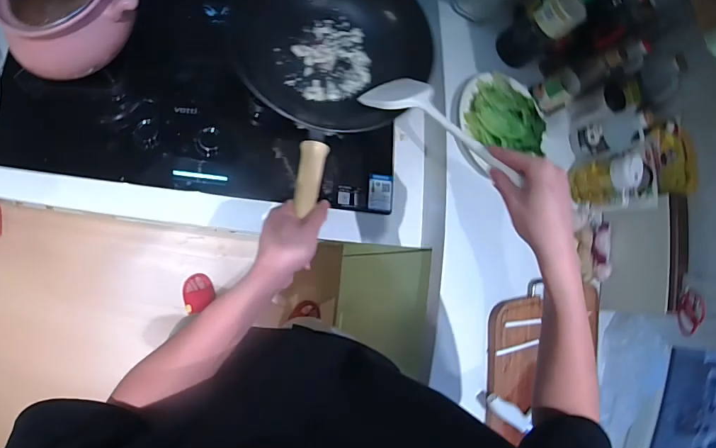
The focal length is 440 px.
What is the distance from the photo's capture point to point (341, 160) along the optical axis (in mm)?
789

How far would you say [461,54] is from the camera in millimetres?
791

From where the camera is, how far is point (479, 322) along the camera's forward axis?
757mm

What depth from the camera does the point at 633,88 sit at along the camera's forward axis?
0.805m

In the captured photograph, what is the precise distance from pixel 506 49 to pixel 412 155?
0.298 meters

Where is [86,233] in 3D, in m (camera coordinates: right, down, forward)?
(-0.851, 0.042, 1.197)

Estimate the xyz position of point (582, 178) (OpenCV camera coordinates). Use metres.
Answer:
(0.486, -0.083, 0.846)

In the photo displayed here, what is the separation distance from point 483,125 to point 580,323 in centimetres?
41.3

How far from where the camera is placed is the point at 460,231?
75.5 centimetres

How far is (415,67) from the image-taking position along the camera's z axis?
64.0 cm

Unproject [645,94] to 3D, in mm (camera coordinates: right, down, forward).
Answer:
(656, -252, 784)

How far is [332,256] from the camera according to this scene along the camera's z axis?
4.831 ft

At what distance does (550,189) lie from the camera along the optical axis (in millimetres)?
421

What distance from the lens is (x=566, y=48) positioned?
0.792 metres
